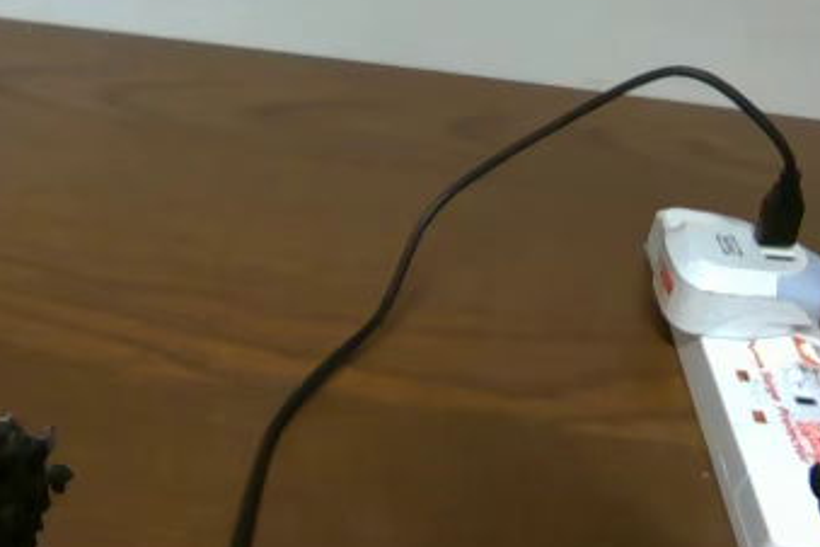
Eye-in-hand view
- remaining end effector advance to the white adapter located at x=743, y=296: 21 centimeters
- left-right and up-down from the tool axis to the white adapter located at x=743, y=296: right by 14 centimeters and down by 10 centimeters
